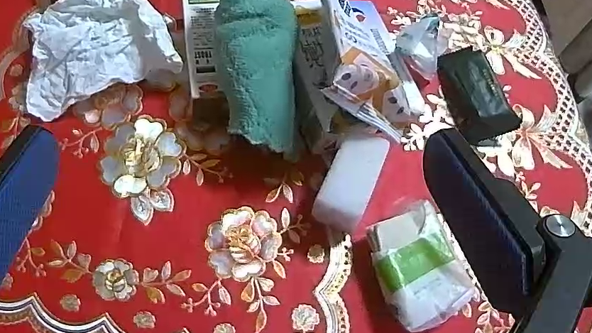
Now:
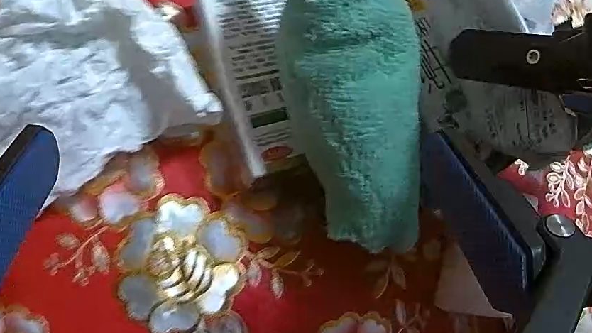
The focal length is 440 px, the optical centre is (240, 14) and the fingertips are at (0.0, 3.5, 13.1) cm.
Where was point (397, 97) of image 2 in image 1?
[272, 50]
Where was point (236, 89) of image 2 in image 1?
[193, 54]
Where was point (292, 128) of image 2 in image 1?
[216, 74]
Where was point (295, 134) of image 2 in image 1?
[217, 76]
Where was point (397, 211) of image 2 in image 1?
[269, 118]
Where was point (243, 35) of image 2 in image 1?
[203, 28]
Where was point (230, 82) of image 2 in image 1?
[190, 51]
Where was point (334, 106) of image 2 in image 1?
[231, 49]
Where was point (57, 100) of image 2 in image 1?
[89, 48]
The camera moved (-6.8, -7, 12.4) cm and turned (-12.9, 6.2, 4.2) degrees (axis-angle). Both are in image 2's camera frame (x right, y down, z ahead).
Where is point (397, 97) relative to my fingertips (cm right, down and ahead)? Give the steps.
In image 1: (272, 50)
Lens distortion: small
Without the rotation = (272, 50) rotated by (12.9, -6.2, -4.2) degrees = (223, -50)
Parallax in x = 223 - 397 = -174 px
Pixels from centre = 223 - 240 = -17 px
Depth = (focal length * move right - pixels from centre * move ahead) / parallax = (440 * (-6.8) - (-17) * 12.4) / (-174) = (-2992 - (-210.8)) / (-174) = -2781.2 / (-174) = 16.0 cm
Right of the camera: about 6.0 cm
Down from the camera: about 3.2 cm
From the fingertips = (right, down, depth) - fingertips = (6.0, 3.2, 16.0) - (0.0, 3.5, 13.1) = (6.0, -0.3, 2.9) cm
Would the fingertips close on that exact spot? no
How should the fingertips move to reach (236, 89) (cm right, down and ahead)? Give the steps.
In image 1: (193, 54)
Lens distortion: small
Without the rotation = (193, 54) rotated by (12.9, -6.2, -4.2) degrees = (143, -40)
Parallax in y = -40 - 89 = -129 px
Pixels from centre = -40 - 14 = -54 px
Depth = (focal length * move down - pixels from centre * move ahead) / parallax = (440 * (-7) - (-54) * 12.4) / (-129) = (-3080 - (-669.6)) / (-129) = -2410.4 / (-129) = 18.7 cm
Right of the camera = (x - centre x) * depth / focal length = (236 - 240) * 18.7 / 440 = -0.2 cm
Down from the camera = (y - centre y) * depth / focal length = (89 - 14) * 18.7 / 440 = 3.2 cm
From the fingertips = (right, down, depth) - fingertips = (-0.2, 3.2, 18.7) - (0.0, 3.5, 13.1) = (-0.2, -0.3, 5.6) cm
Would the fingertips close on that exact spot? no
